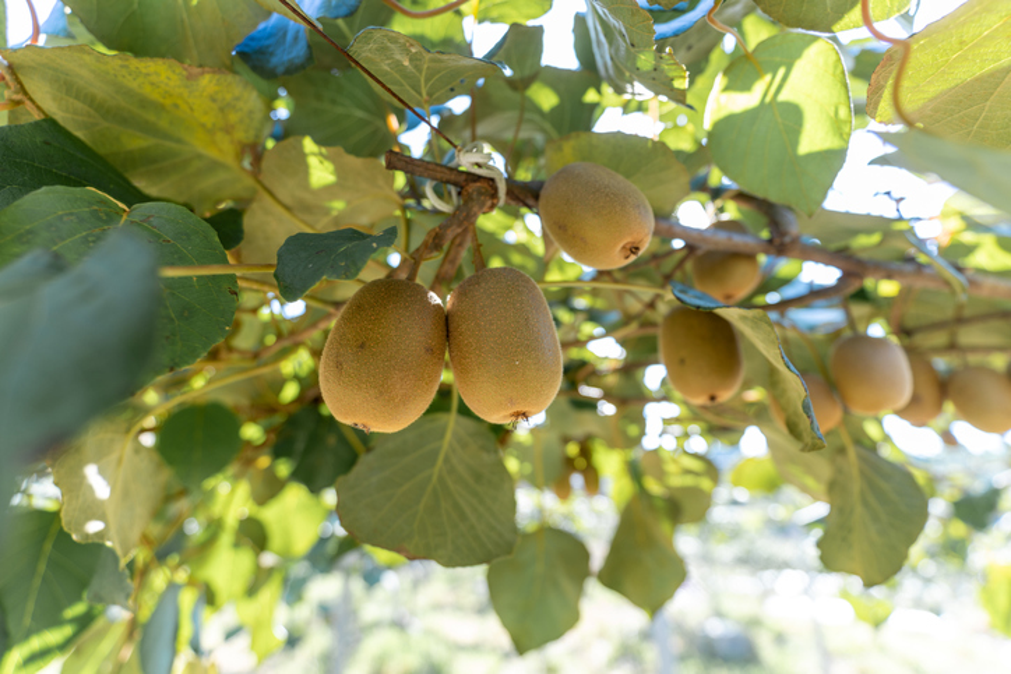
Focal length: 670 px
Operator: narrower than 20 cm, the green leaf located at column 782, row 120? Answer yes or no.
Robot: Yes.
Operator: Hey, how wide's the kiwi fruit located at column 503, row 345?
Robot: 4.6 cm.
Operator: how long is the thing, the kiwi fruit located at column 503, row 345
Robot: 6.4 cm.
